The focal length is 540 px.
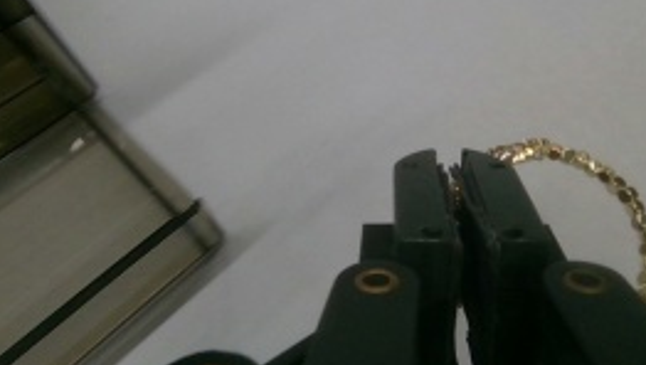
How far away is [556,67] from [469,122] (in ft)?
0.13

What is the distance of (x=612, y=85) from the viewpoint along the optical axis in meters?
0.18

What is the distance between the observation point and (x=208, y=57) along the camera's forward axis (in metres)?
0.19

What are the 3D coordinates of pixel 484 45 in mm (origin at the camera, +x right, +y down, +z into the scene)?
(59, -50, 187)

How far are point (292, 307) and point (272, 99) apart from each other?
0.07 meters

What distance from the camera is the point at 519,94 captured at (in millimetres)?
178

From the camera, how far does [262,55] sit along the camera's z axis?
190mm

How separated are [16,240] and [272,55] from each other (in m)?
0.10

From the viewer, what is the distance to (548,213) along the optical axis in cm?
16.0

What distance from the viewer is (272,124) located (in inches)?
7.02

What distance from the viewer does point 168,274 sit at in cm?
15.9

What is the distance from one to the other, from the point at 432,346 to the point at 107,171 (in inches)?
5.07

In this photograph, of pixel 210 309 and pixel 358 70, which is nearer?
pixel 210 309

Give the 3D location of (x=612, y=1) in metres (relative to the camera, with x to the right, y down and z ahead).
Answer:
(0.113, -0.071, 0.193)

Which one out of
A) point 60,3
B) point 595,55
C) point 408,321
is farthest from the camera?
point 60,3

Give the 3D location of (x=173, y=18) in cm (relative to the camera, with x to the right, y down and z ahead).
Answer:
(-5.3, -5.9, 19.8)

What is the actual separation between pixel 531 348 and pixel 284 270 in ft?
0.30

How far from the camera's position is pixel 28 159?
0.18 meters

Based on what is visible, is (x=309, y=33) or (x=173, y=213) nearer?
(x=173, y=213)

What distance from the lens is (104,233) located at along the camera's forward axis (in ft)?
0.54

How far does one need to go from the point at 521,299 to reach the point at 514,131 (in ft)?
0.36

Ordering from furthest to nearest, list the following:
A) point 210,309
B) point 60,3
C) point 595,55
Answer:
point 60,3 > point 595,55 > point 210,309

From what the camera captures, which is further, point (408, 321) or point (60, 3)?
point (60, 3)
